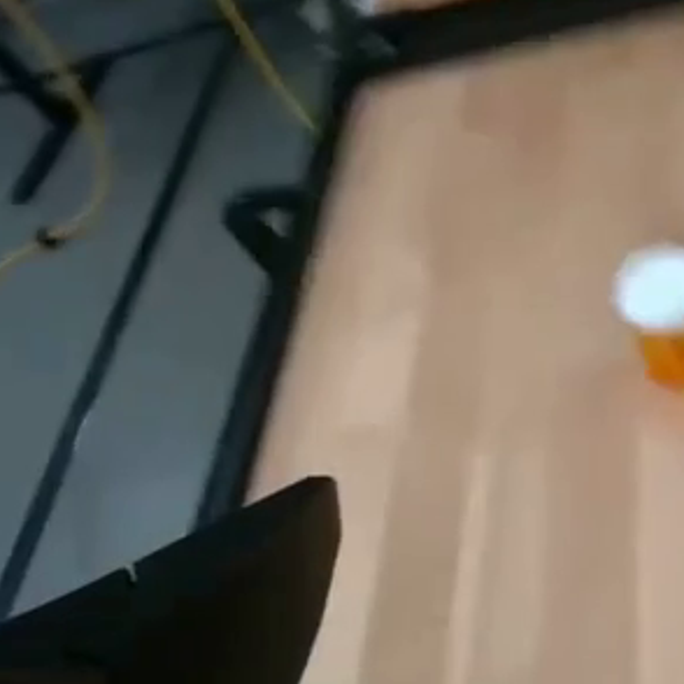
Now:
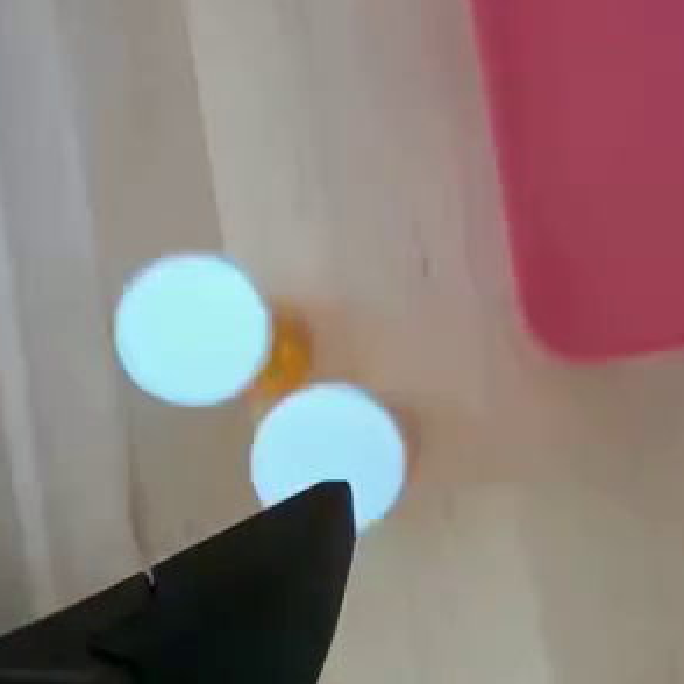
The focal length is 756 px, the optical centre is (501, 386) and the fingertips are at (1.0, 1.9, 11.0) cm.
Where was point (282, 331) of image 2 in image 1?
out of view
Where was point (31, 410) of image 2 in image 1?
out of view
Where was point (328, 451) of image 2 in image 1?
out of view
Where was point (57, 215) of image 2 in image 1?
[514, 638]
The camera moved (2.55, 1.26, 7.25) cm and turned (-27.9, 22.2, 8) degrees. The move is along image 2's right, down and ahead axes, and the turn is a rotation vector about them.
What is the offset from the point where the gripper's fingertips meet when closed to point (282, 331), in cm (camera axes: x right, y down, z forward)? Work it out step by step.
Same point in image 1: out of view, so can't triangulate
Estimated depth: about 27.6 cm
Right of the camera = (x - centre x) * depth / focal length = (282 - 501) * 27.6 / 756 = -8.0 cm
Down from the camera = (y - centre y) * depth / focal length = (331 - 386) * 27.6 / 756 = -2.0 cm
From the fingertips = (right, down, depth) - fingertips = (-8.0, -2.0, 27.6) - (1.0, 1.9, 11.0) = (-9.0, -3.9, 16.6) cm
Between the fingers? no
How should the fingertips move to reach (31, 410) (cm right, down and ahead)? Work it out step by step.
Same point in image 1: out of view, so can't triangulate
Estimated depth: about 28.2 cm
Right of the camera: about -17.8 cm
Down from the camera: about 0.9 cm
From the fingertips = (right, down, depth) - fingertips = (-17.8, 0.9, 28.2) - (1.0, 1.9, 11.0) = (-18.8, -1.0, 17.2) cm
Between the fingers? no
